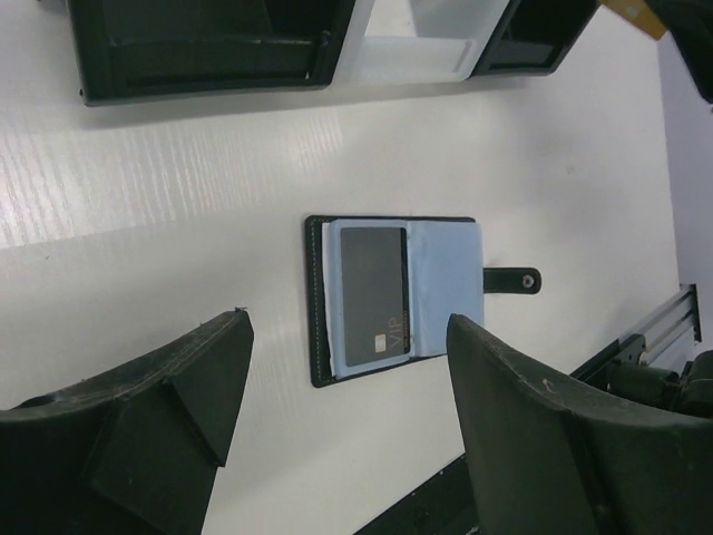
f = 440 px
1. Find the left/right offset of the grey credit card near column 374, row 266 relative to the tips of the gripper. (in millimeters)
Right: 12 millimeters
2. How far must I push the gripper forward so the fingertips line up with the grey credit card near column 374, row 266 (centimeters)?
9.8 centimeters
